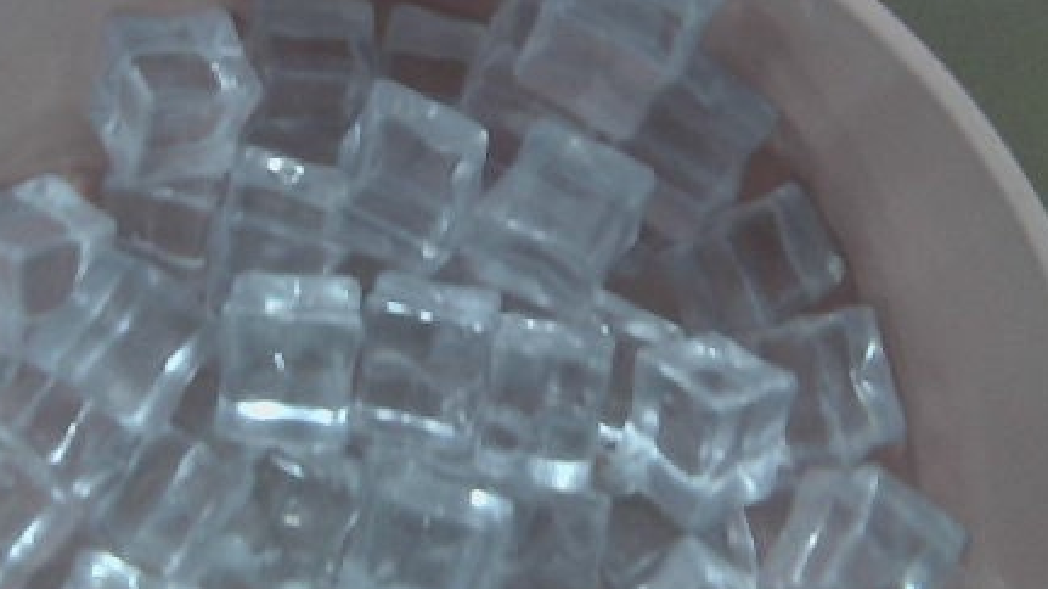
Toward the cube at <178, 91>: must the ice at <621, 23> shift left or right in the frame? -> Left.
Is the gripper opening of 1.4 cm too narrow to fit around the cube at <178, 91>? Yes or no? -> Yes.
